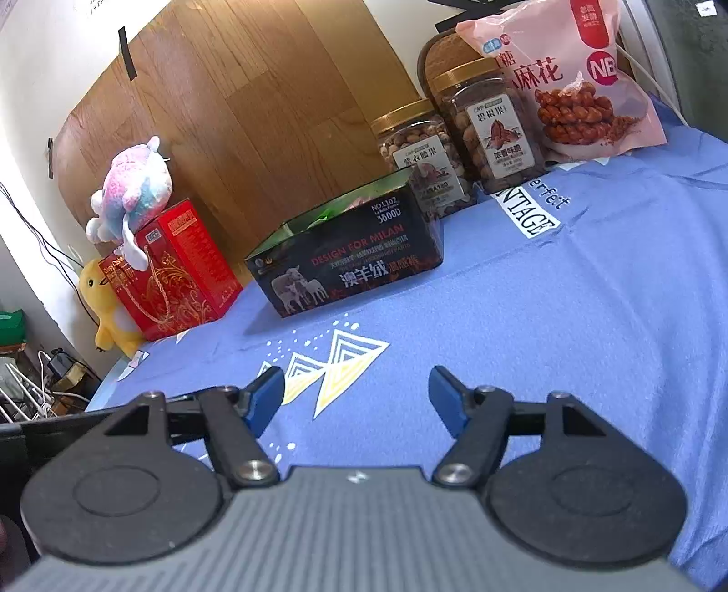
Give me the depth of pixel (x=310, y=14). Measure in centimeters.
38.2 centimeters

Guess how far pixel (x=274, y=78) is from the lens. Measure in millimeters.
444 millimeters

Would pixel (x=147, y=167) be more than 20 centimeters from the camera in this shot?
Yes

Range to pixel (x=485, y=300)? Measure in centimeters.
24.2 centimeters

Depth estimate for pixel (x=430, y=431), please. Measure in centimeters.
17.9 centimeters

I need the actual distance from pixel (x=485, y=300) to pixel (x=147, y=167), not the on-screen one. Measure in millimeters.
531 millimeters

